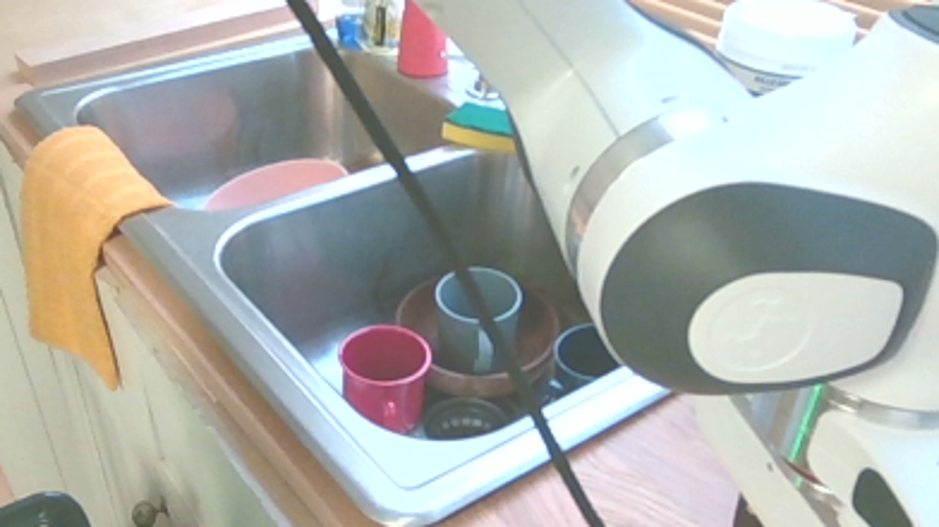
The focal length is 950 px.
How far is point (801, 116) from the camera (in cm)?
30.4
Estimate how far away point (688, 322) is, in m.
0.302
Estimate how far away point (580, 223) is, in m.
0.336
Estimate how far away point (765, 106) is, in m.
0.314
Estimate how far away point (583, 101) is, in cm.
37.1
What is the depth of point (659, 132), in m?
0.324
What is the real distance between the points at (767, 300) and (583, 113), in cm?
11.0
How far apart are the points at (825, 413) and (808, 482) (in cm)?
5.0
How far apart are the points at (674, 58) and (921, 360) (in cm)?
14.4
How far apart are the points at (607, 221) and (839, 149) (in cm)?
7.4
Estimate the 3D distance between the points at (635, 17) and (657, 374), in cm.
15.2
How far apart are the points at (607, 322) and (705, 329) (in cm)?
3.2
